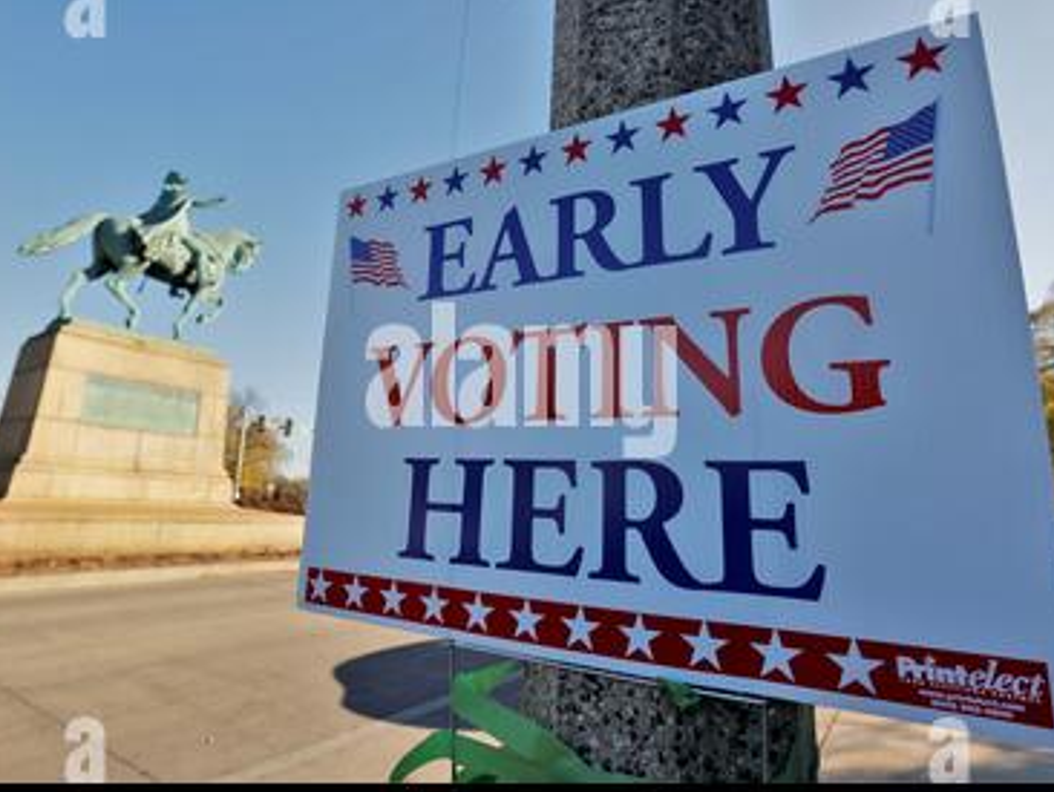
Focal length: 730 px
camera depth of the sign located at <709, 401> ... 545 mm
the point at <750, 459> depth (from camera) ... 538 mm
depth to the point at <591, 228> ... 575 mm
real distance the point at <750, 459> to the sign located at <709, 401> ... 51 mm
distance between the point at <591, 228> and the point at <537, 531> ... 240 mm
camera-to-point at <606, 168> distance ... 575 mm
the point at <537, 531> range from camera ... 564 mm
